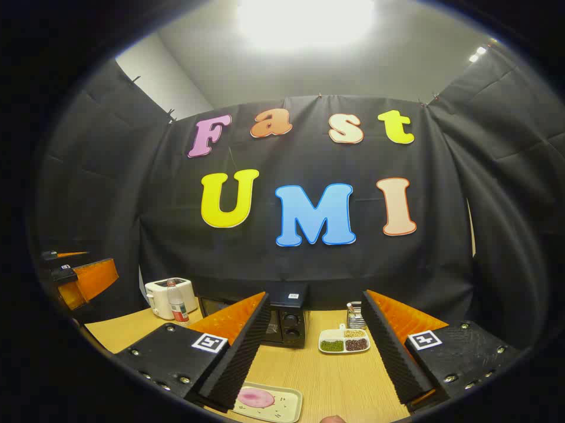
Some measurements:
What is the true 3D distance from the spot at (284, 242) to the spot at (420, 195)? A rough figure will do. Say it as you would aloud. seven hundred six millimetres
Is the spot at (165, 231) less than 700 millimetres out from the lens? nope
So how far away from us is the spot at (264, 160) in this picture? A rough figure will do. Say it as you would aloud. nine hundred twenty-nine millimetres
